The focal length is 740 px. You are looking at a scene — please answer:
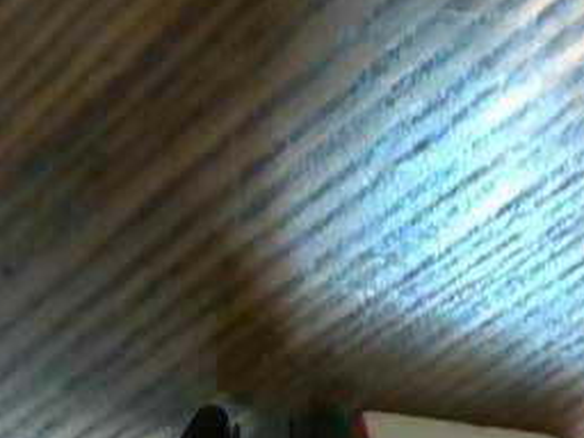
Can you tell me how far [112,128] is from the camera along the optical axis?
0.078 meters

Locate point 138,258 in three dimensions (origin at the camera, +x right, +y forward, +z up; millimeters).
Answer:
(-18, 87, -5)

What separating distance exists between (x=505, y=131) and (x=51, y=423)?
69mm

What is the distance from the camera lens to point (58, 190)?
82 millimetres

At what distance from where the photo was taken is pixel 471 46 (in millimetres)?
77

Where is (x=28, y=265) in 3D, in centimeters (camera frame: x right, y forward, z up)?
(-3.1, 8.6, -0.5)

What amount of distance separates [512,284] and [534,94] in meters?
0.025

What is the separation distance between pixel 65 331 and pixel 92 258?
0.012 metres

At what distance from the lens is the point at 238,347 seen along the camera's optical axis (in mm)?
95

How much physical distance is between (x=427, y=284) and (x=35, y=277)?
1.87 inches

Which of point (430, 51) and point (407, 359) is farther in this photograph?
point (407, 359)

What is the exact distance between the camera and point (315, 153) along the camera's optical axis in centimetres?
8.2

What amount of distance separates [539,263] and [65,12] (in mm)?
62

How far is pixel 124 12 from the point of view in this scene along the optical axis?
2.84 inches

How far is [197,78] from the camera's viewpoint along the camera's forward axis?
7.6 cm

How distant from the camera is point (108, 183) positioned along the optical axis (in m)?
0.082

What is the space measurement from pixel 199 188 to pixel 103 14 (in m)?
0.022

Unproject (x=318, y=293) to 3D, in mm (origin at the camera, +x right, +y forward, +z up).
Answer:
(3, 92, -9)

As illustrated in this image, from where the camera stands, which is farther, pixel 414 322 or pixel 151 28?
pixel 414 322

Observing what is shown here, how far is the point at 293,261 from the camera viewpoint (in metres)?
0.089
